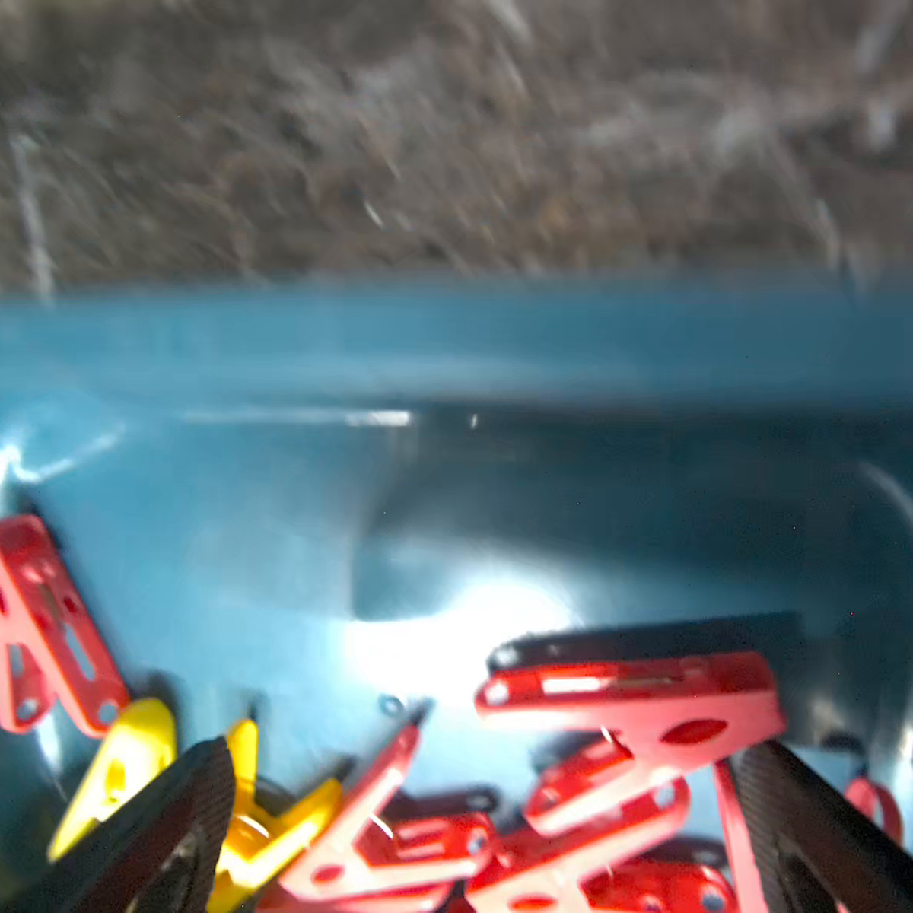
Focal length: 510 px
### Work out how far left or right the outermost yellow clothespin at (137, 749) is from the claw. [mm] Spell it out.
left: eighty-eight millimetres

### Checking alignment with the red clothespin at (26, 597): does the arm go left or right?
left

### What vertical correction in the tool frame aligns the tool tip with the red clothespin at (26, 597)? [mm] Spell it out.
up: six millimetres

